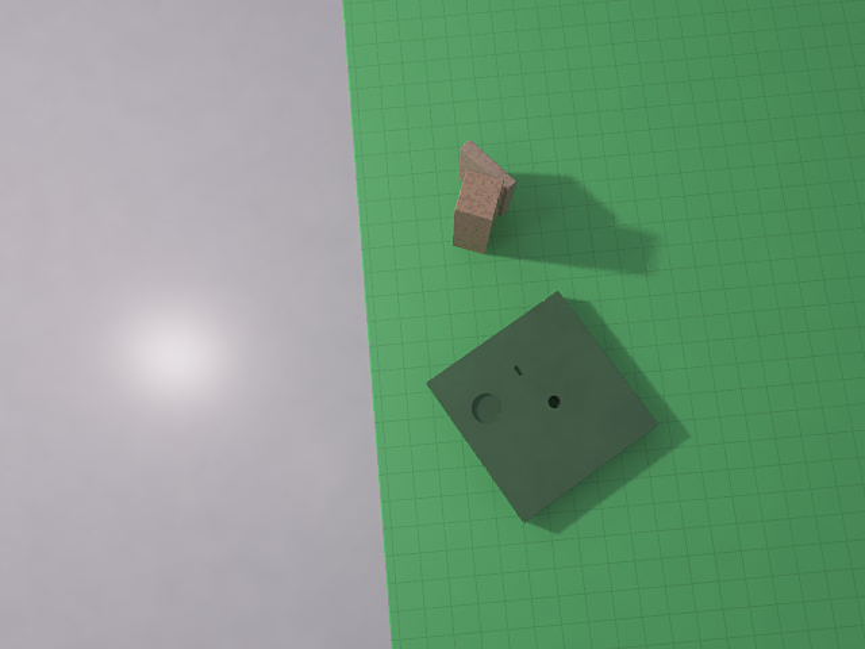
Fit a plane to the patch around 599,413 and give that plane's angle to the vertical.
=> about 90 degrees
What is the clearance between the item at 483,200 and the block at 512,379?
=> about 8 cm
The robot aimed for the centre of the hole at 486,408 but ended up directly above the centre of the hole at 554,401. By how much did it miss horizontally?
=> about 7 cm
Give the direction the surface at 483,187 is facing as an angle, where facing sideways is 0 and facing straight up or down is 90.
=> about 90 degrees
